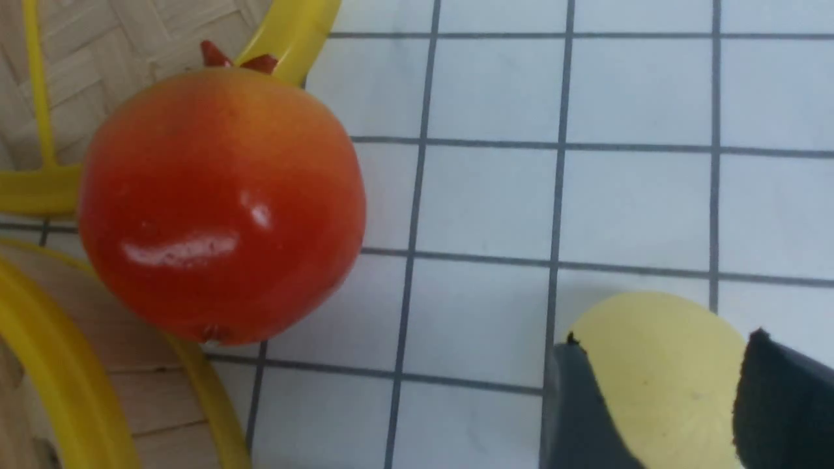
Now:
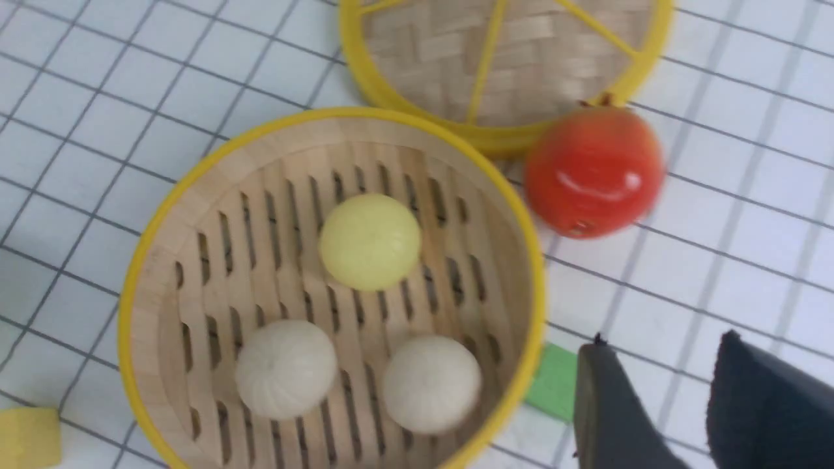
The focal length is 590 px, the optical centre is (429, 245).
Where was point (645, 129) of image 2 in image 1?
[254, 101]
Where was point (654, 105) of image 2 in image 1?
[374, 27]
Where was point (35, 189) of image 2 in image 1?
out of view
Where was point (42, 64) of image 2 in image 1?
out of view
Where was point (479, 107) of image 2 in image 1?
[53, 132]
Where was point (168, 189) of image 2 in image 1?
out of view
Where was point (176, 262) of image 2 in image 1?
out of view
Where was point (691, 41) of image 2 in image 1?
out of view
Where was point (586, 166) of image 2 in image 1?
[145, 218]
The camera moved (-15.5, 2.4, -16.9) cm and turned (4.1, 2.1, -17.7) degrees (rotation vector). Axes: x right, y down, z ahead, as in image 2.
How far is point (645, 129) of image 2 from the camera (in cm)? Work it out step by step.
Same point in image 1: (254, 101)
Lens distortion: small
Corrected for the turn = (254, 101) rotated by (-4.1, -2.1, 17.7) degrees = (279, 94)
Parallax in x = 279 − 645 = -366 px
Pixels from centre = 279 − 429 = -150 px
Depth = (focal length × move right − pixels from centre × move ahead) ÷ parallax = (590 × (-15.5) − (-150) × (-16.9)) ÷ (-366) = (-9145 − 2535) ÷ (-366) = -11680 ÷ (-366) = 31.9 cm
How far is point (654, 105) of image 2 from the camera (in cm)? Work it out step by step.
Same point in image 1: (374, 27)
Lens distortion: small
Corrected for the turn = (374, 27) rotated by (-4.1, -2.1, 17.7) degrees = (415, 63)
Parallax in x = 415 − 654 = -239 px
Pixels from centre = 415 − 429 = -14 px
Depth = (focal length × move right − pixels from centre × move ahead) ÷ parallax = (590 × (-15.5) − (-14) × (-16.9)) ÷ (-239) = (-9145 − 236.6) ÷ (-239) = -9381.6 ÷ (-239) = 39.3 cm
